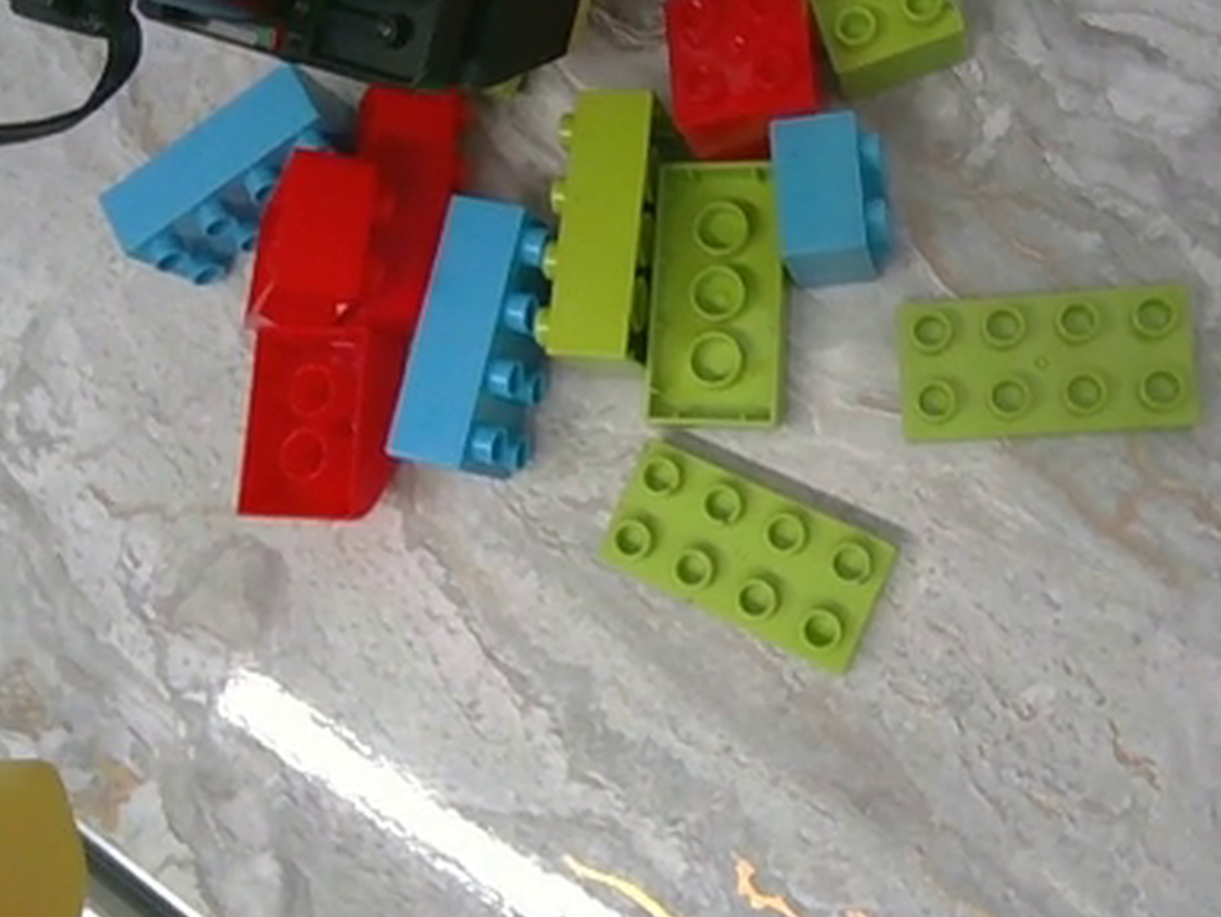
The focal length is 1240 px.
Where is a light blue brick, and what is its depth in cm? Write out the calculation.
Pixel: (185, 211)
Opposite edges: (136, 255), (340, 103)
Size in the image = sqrt((340 - 136)**2 + (255 - 103)**2) = 254 px
True size ~ 6.6 cm
Distance from the camera = focal length * true size / size in the image = 1240 * 6.6 / 254 = 32.2 cm
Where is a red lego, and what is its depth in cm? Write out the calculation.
Pixel: (740, 42)
Opposite edges: (673, 86), (820, 57)
Size in the image = sqrt((820 - 673)**2 + (86 - 57)**2) = 150 px
True size ~ 3.3 cm
Distance from the camera = focal length * true size / size in the image = 1240 * 3.3 / 150 = 27.3 cm
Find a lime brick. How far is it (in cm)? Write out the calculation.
Pixel: (1086, 360)
Opposite edges: (902, 372), (1193, 354)
Size in the image = sqrt((1193 - 902)**2 + (372 - 354)**2) = 292 px
True size ~ 6.3 cm
Distance from the camera = focal length * true size / size in the image = 1240 * 6.3 / 292 = 26.8 cm
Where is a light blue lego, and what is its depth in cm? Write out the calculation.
Pixel: (474, 385)
Opposite edges: (454, 468), (516, 206)
Size in the image = sqrt((516 - 454)**2 + (468 - 206)**2) = 269 px
True size ~ 6.3 cm
Distance from the camera = focal length * true size / size in the image = 1240 * 6.3 / 269 = 29.0 cm
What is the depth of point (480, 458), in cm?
28.8
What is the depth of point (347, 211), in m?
0.277
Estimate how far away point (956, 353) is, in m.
0.282
